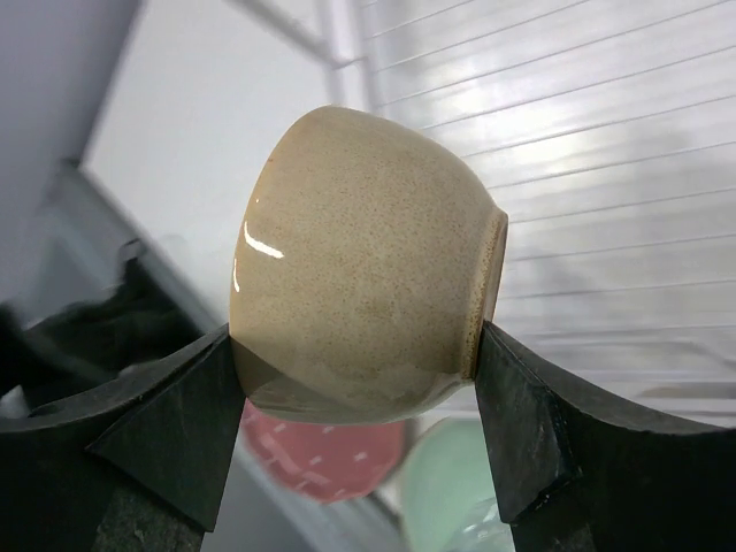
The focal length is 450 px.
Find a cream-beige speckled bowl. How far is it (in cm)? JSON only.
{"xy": [372, 238], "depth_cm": 11.4}
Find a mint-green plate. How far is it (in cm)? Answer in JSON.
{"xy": [445, 480], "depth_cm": 38.4}
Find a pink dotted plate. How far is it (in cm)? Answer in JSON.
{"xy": [326, 462], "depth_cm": 44.0}
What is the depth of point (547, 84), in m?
0.34
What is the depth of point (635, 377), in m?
0.32
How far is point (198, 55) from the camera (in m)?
0.50
